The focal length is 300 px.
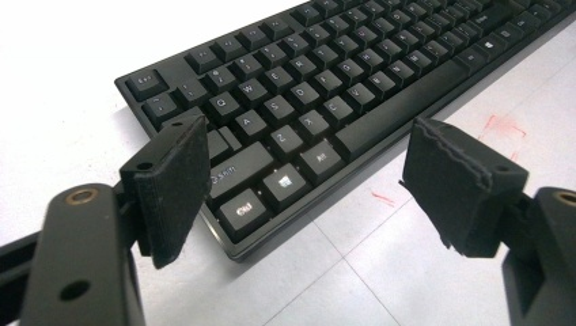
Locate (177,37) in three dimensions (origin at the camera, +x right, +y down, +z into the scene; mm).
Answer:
(-83, -94, 219)

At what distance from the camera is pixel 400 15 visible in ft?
0.718

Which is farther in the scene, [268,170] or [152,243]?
[268,170]

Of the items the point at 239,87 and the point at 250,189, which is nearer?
the point at 250,189

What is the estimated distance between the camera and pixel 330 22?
0.207m

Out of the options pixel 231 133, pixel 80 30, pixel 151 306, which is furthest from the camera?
pixel 80 30

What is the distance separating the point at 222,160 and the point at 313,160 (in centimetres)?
4.7

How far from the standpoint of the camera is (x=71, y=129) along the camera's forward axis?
17.1 centimetres

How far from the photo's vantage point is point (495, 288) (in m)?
0.142

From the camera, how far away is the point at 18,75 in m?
0.189

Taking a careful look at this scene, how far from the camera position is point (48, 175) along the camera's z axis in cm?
15.5

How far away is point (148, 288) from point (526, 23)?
0.316 m

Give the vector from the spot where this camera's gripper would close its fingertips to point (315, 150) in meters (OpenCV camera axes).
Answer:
(0.010, -0.002, 0.047)

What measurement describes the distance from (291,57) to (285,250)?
0.121m

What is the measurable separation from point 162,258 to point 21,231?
111mm

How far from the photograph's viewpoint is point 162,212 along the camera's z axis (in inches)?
2.95

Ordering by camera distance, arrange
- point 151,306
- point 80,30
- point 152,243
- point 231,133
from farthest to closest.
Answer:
point 80,30, point 231,133, point 151,306, point 152,243

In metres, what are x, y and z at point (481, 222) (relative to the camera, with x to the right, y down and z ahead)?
(0.050, 0.015, 0.075)

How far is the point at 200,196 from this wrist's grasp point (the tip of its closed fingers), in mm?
39

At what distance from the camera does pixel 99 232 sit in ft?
0.198

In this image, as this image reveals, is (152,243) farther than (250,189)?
No

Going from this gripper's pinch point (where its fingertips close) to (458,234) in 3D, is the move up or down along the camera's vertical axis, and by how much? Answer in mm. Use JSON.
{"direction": "down", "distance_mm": 24}

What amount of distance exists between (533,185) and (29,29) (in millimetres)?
353

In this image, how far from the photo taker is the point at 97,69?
19.6 cm

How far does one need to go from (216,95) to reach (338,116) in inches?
2.81

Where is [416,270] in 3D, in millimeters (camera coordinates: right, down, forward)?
(63, 53, 144)

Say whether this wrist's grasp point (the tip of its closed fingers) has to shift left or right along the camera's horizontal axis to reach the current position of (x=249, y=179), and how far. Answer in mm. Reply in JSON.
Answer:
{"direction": "left", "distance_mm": 24}
